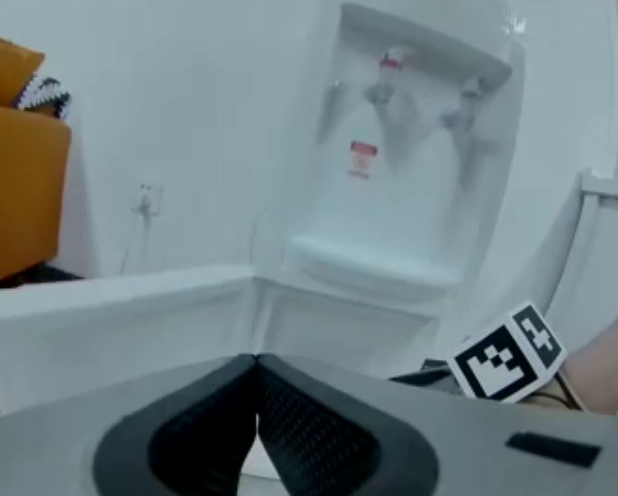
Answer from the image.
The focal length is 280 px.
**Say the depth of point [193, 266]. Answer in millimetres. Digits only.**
697

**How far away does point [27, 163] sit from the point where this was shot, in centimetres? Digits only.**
43.9

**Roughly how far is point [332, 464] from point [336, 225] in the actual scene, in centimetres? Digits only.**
30.4

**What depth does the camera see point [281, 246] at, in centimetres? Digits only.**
33.4

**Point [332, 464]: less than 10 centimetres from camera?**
Yes.

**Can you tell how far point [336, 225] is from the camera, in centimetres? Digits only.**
36.3

